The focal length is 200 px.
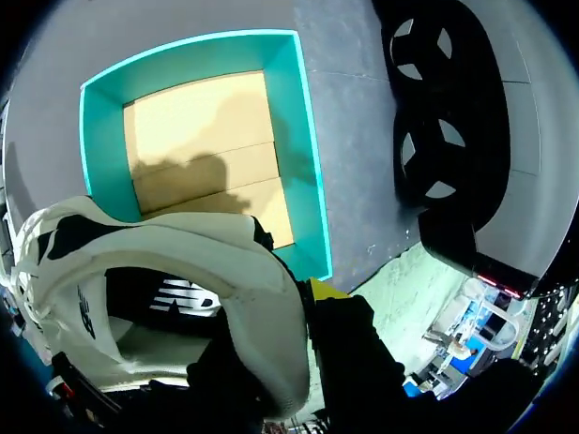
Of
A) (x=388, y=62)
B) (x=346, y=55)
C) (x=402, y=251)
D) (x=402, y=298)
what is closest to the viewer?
(x=346, y=55)

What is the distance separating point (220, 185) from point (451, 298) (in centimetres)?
543.3

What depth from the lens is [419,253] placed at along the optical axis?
1.95 metres

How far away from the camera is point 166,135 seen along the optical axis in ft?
0.90

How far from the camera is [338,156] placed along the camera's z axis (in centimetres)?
122.9

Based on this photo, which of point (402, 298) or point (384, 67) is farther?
point (402, 298)

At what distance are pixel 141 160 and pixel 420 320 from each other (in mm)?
4205

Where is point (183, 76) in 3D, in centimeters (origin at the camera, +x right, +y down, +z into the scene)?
(-17.2, -22.1, 22.5)

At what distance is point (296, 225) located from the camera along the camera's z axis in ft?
1.22

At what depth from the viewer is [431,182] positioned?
46.67 inches

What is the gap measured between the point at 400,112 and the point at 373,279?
1.54 metres

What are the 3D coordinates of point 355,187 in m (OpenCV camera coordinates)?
(0.464, -0.211, 1.346)

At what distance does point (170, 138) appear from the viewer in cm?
27.8

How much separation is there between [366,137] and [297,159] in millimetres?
1219

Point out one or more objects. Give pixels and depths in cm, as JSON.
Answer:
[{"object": "cardboard floor", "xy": [202, 133], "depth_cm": 29.6}]

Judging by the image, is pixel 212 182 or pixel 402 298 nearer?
pixel 212 182

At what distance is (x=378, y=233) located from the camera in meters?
1.57

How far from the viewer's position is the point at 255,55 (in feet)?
0.74
